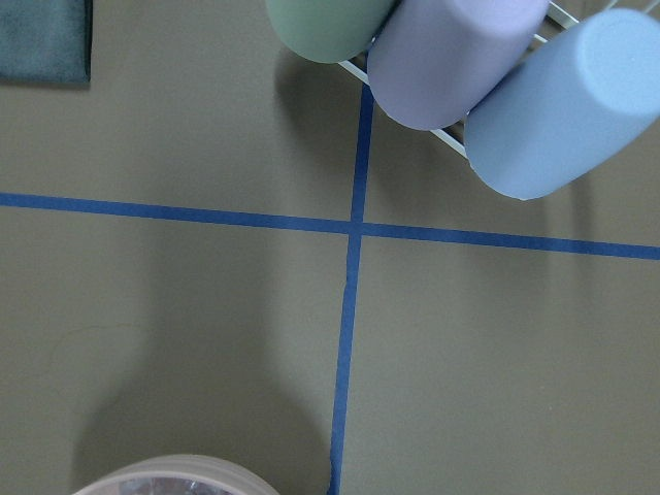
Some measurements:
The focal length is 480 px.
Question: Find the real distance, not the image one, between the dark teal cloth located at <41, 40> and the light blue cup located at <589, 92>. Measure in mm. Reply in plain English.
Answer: Straight-line distance, the dark teal cloth located at <41, 40> to the light blue cup located at <589, 92>: 376 mm.

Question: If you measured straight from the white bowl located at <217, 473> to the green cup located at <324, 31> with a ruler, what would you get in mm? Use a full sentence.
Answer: The white bowl located at <217, 473> and the green cup located at <324, 31> are 268 mm apart.

